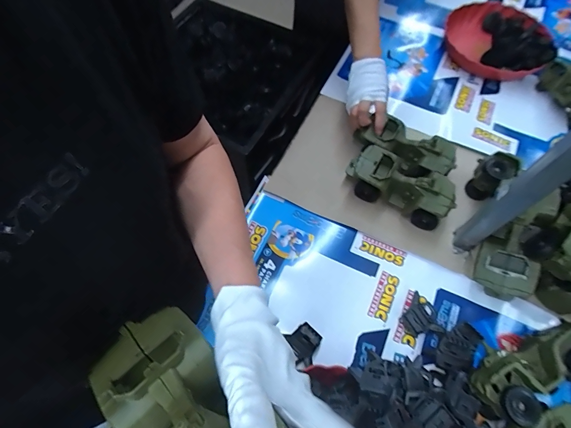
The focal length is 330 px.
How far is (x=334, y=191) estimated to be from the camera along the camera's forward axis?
69.1cm

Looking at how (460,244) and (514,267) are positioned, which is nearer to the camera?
(514,267)

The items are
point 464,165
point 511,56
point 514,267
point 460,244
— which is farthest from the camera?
point 511,56

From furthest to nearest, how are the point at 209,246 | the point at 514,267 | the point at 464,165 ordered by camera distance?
1. the point at 464,165
2. the point at 514,267
3. the point at 209,246

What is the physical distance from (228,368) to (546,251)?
1.565 ft

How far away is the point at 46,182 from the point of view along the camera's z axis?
169mm

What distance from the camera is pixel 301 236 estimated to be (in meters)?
0.592

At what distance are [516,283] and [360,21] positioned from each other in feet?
1.664

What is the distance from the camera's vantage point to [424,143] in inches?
23.29

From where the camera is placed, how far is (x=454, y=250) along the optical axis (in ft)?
1.931

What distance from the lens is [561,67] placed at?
27.86 inches

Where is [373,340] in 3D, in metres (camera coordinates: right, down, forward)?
(0.136, 0.198, 0.519)

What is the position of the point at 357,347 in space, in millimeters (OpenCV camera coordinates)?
(112, 206, 514)

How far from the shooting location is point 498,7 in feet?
2.597

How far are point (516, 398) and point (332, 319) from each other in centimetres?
25.0

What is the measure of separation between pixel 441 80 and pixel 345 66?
22.1cm

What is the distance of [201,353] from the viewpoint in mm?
246

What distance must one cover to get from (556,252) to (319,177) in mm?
415

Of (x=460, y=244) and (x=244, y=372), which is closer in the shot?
(x=244, y=372)

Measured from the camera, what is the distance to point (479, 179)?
61.7 cm

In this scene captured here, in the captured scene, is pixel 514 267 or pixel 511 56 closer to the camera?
pixel 514 267

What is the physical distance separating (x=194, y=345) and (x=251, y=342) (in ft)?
0.171

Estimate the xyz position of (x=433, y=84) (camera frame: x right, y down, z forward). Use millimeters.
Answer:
(336, -293, 755)
